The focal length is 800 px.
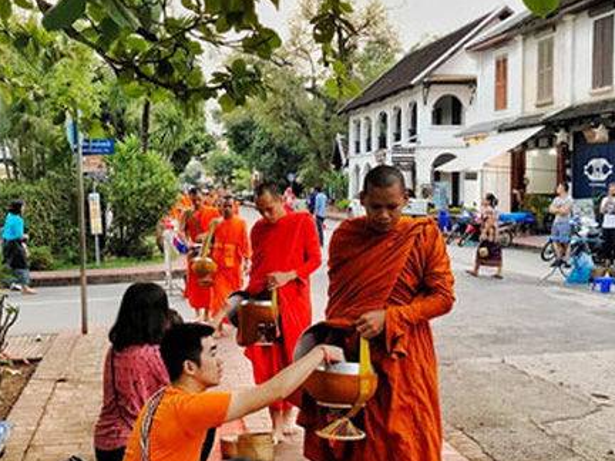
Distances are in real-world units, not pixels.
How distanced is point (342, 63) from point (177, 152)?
3380cm

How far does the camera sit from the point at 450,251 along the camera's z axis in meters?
21.0

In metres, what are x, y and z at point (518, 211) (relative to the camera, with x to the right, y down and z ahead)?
(6.59, -0.59, 25.37)

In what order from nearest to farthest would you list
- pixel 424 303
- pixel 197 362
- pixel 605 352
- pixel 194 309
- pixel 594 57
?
pixel 197 362 < pixel 424 303 < pixel 605 352 < pixel 194 309 < pixel 594 57

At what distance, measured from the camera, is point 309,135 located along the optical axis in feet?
161

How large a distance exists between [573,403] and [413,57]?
36046 mm

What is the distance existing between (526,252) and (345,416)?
1804 cm

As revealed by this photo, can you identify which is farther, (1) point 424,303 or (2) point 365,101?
(2) point 365,101

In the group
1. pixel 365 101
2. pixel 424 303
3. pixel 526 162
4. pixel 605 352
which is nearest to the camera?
pixel 424 303

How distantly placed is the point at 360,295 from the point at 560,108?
21296 millimetres

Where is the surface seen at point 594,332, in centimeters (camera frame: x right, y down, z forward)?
(340, 121, 967)

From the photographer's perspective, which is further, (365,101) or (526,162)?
(365,101)

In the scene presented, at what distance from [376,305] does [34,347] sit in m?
6.25

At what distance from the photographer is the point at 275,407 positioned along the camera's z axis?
5.58m

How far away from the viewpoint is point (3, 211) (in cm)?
1783

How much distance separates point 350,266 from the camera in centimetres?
375

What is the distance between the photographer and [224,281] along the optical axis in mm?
9509

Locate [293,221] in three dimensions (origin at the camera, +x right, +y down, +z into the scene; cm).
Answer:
(-10, -7, 595)

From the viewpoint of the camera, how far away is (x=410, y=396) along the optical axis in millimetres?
3486

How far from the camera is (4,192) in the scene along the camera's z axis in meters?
17.8

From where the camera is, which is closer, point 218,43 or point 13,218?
point 218,43

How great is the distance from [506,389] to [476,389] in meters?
0.26

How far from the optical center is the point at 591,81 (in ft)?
72.0
